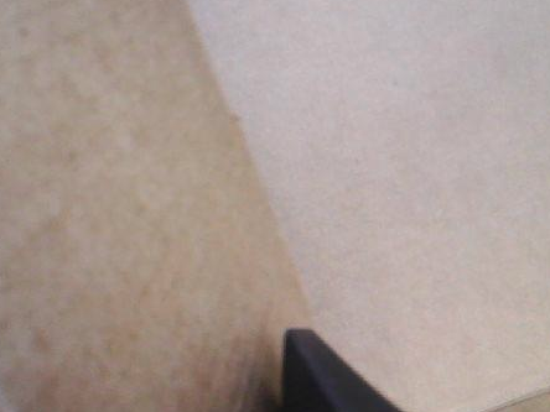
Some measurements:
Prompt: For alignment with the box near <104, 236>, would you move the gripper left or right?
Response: Left

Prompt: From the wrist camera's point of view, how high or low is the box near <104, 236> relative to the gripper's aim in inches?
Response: 1.6 inches up

